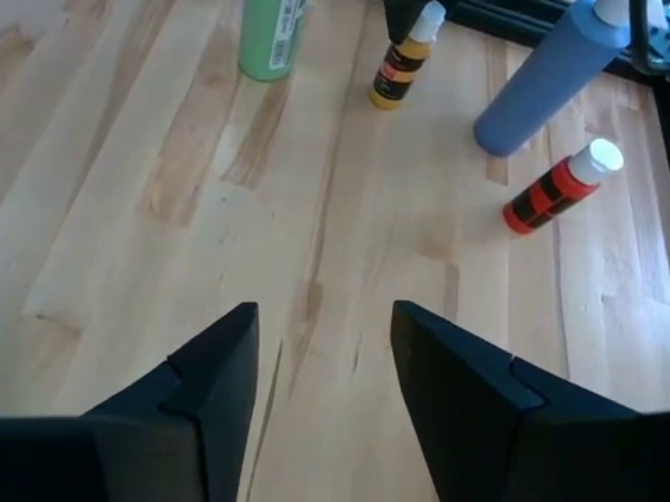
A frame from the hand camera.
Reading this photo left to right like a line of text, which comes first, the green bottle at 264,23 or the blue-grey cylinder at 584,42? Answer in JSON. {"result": "the green bottle"}
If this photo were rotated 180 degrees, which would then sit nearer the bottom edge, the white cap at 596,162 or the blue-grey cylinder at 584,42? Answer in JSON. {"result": "the blue-grey cylinder"}
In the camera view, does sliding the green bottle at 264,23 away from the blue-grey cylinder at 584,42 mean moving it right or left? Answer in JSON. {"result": "left"}
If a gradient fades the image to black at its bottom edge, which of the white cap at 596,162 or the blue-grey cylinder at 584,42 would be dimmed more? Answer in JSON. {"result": "the white cap"}
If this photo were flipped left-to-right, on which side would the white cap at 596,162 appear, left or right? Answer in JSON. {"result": "left"}
